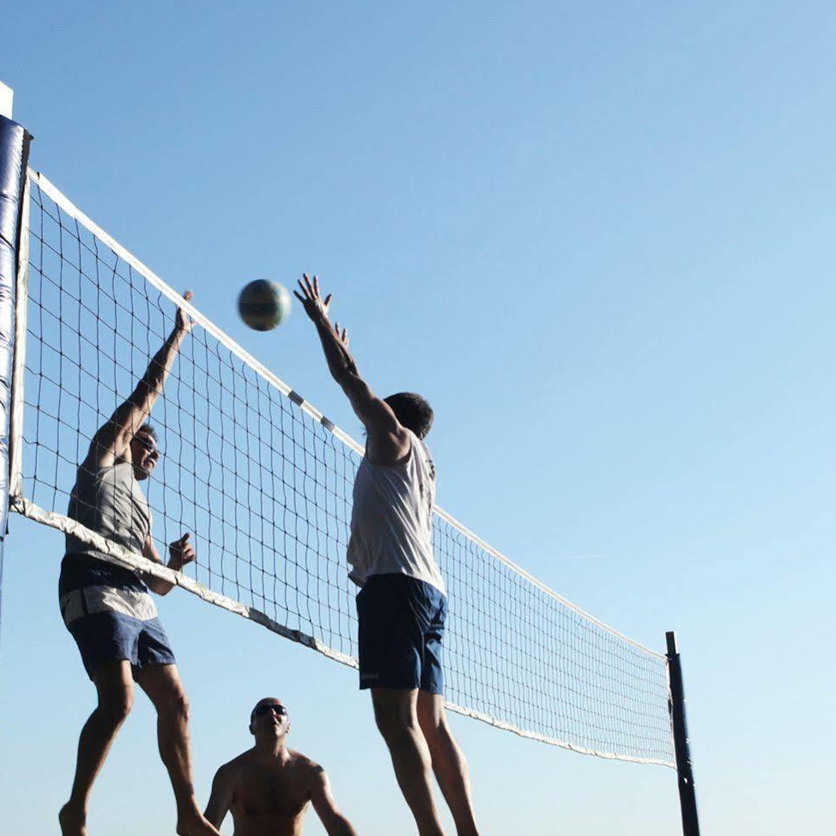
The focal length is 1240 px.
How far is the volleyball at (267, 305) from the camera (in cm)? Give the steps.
Edge pixels: (236, 305), (290, 305)
True size ≈ 28.3 cm
Size in pixels = 290 − 236 = 54 px
Distance = focal length × true size ÷ size in pixels = 1240 × 28.3 ÷ 54 = 649.9 cm
